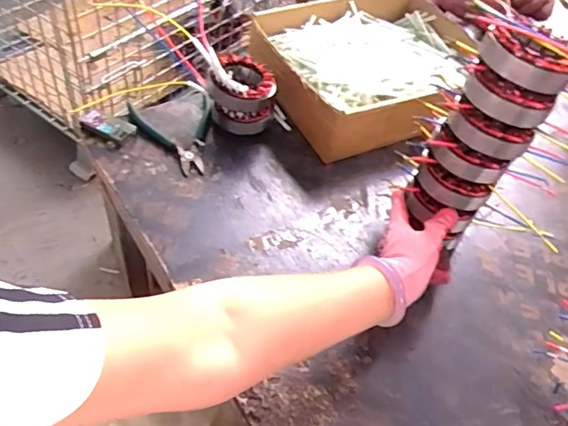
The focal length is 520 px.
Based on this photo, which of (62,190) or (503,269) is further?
(62,190)

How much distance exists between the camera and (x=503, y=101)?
0.488 m

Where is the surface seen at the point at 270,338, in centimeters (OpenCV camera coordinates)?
(-1.0, 9.3, 38.3)

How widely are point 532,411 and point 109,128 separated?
600mm

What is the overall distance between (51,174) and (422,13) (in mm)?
1009

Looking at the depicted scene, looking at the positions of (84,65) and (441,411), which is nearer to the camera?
(441,411)

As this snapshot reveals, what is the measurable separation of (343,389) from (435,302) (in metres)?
0.157

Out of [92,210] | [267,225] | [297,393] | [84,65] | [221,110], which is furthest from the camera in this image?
[92,210]

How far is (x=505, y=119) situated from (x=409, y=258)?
0.162m

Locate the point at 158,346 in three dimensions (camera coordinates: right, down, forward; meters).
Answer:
(-0.076, 0.081, 0.315)

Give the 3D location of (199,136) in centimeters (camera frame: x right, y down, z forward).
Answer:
(-11.6, -10.5, 71.4)

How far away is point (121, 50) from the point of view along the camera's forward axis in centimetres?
118.0

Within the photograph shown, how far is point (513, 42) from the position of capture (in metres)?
0.456

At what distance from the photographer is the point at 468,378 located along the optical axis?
0.543m

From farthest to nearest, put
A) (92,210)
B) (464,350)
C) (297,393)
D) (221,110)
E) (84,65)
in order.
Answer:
1. (92,210)
2. (84,65)
3. (221,110)
4. (464,350)
5. (297,393)

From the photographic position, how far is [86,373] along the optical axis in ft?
0.917

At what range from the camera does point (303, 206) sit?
2.176ft

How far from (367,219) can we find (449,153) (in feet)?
0.499

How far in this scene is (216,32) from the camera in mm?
1474

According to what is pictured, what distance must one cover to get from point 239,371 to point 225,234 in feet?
0.885

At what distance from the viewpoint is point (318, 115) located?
665mm

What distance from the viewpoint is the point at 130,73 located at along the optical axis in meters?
1.241

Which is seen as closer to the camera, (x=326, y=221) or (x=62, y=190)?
(x=326, y=221)
